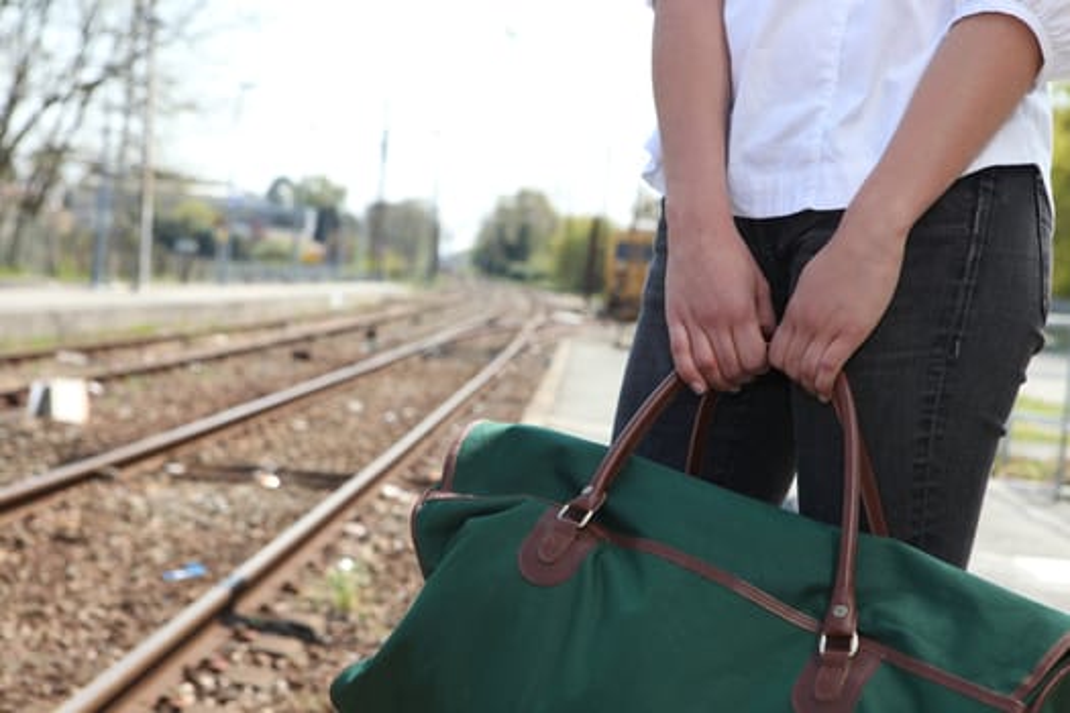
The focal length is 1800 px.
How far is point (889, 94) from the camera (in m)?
1.619
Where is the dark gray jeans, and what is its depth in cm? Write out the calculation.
Location: (889, 375)
Edges: (673, 465), (1048, 269)
Size in pixels = √((1048 - 673)² + (465 - 269)²) = 423 px
Physical size ≈ 37.0 cm
Depth = focal length · physical size / size in pixels = 1800 · 37.0 / 423 = 157.4 cm
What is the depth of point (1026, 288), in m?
1.560
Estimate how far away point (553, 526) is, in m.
1.579
